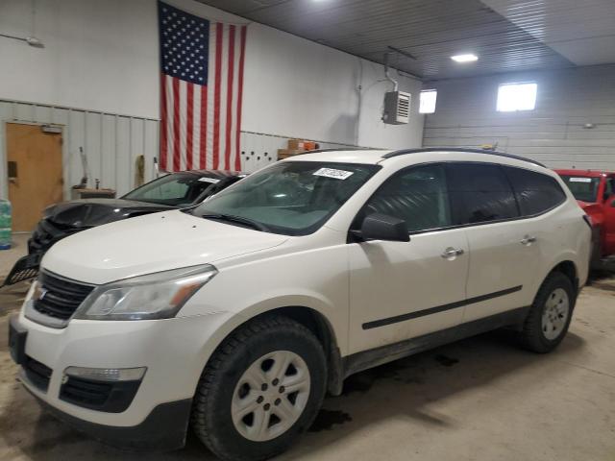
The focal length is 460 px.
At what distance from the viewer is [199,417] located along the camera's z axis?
77.0 inches

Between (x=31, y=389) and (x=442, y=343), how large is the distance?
231 cm

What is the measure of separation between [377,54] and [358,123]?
78.3 inches

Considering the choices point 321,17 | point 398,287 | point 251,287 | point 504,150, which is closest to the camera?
point 251,287

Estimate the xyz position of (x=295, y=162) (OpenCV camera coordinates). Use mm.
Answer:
(-87, -489, 3299)

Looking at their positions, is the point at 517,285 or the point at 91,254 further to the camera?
the point at 517,285

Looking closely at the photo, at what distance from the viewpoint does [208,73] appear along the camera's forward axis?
9.88 meters

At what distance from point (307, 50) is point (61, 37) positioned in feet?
19.8

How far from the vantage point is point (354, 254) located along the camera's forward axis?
2.40 m

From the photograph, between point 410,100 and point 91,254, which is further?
point 410,100

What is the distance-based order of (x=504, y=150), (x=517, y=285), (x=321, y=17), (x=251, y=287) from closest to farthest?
(x=251, y=287)
(x=517, y=285)
(x=321, y=17)
(x=504, y=150)

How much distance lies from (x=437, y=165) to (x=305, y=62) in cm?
984

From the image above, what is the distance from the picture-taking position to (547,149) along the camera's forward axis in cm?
1364

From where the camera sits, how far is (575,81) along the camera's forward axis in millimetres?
13141

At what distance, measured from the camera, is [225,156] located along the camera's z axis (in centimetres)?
1059

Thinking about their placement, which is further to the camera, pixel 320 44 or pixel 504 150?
pixel 504 150

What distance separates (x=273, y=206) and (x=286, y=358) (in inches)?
39.4

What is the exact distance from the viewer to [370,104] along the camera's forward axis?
549 inches

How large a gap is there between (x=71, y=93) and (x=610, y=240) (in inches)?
362

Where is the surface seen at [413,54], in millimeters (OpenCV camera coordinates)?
(2989, -4964, 12875)

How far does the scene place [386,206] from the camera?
2.66m

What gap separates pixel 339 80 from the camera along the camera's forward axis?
511 inches

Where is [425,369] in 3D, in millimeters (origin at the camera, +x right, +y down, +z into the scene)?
(868, 1024, 3373)
